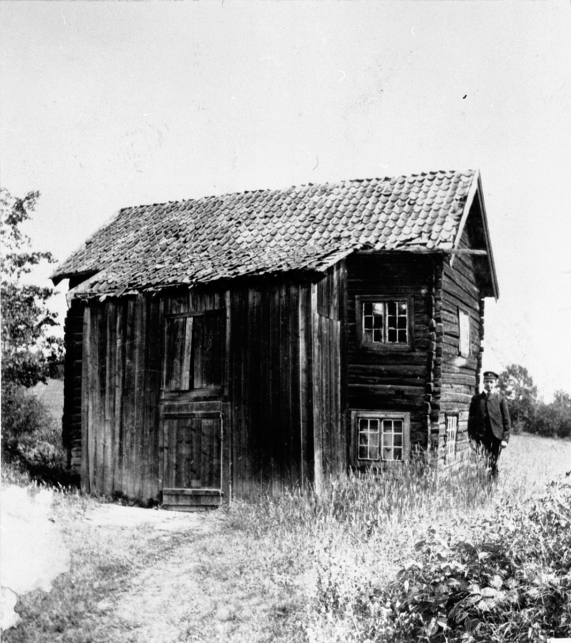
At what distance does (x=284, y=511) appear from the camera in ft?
31.4

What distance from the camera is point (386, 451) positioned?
43.8 ft

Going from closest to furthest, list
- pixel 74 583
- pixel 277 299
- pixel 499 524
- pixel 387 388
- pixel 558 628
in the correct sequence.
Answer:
pixel 558 628
pixel 499 524
pixel 74 583
pixel 277 299
pixel 387 388

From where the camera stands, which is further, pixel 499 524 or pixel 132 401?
pixel 132 401

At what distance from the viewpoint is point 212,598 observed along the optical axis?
699cm

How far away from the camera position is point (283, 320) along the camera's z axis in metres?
11.3

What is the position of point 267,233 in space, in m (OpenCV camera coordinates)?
(-0.36, -1.81, 13.95)

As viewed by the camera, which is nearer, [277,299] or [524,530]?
[524,530]

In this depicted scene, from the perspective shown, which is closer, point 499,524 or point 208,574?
point 499,524

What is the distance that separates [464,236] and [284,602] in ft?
36.4

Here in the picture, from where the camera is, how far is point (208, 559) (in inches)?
318

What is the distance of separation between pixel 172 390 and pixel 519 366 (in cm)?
644

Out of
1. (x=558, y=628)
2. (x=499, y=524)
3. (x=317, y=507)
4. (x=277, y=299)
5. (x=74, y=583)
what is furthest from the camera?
(x=277, y=299)

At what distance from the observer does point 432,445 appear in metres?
13.2

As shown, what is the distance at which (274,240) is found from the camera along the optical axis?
13609mm

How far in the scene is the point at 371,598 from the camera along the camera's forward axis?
6270 millimetres

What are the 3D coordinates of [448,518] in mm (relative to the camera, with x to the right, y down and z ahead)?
(1955, 2355, 8094)

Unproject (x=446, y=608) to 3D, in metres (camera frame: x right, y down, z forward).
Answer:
(1.34, 2.39, 5.63)

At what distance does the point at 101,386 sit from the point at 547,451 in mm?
8586

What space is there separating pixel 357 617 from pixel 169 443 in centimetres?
667

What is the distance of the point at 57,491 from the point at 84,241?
261 inches

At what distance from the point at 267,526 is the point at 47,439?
7550 millimetres

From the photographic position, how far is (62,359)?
1472 cm
